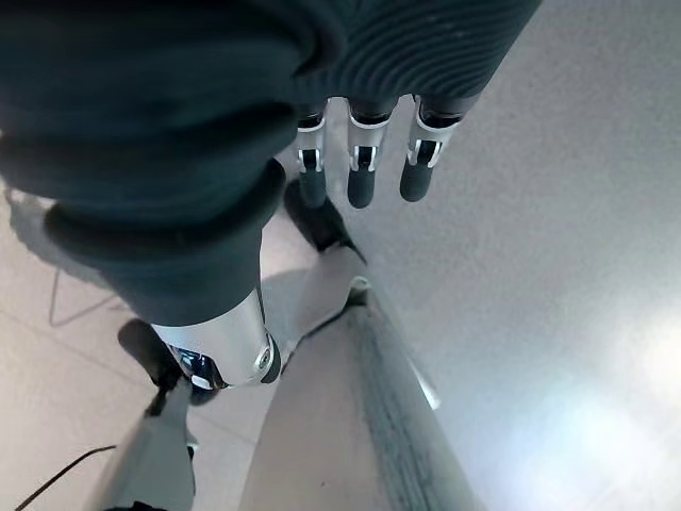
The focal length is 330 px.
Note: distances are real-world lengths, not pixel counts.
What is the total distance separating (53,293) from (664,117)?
41.76 inches

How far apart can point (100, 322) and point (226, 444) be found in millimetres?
351

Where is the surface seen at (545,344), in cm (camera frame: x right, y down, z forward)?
(42.1, 13.8, 64.2)

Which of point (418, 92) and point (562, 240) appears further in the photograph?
point (562, 240)

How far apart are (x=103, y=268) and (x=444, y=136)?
139 millimetres

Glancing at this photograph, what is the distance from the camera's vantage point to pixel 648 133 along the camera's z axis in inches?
20.79

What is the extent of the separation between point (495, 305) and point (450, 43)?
62.7 centimetres

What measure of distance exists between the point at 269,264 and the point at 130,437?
1.060 ft

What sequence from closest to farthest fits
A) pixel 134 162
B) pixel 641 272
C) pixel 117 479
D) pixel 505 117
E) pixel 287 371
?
pixel 134 162 < pixel 287 371 < pixel 117 479 < pixel 505 117 < pixel 641 272

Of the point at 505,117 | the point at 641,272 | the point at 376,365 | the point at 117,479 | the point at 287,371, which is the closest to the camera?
the point at 376,365

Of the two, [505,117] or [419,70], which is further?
[505,117]

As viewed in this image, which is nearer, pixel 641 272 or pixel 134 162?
pixel 134 162

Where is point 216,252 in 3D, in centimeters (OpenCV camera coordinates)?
(-2.7, -0.5, 8.3)

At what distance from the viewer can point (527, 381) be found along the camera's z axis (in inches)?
26.23

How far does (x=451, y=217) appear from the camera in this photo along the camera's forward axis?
1.879ft

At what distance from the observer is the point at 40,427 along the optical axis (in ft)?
2.232

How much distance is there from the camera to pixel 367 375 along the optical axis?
0.150m

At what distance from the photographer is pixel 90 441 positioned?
0.693 meters

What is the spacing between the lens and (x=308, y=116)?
14.1 centimetres

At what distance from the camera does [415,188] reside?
0.189m

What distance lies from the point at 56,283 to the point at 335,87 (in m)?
0.706

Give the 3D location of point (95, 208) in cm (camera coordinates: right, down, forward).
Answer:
(-4.6, -1.3, 6.8)

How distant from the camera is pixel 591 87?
19.99 inches
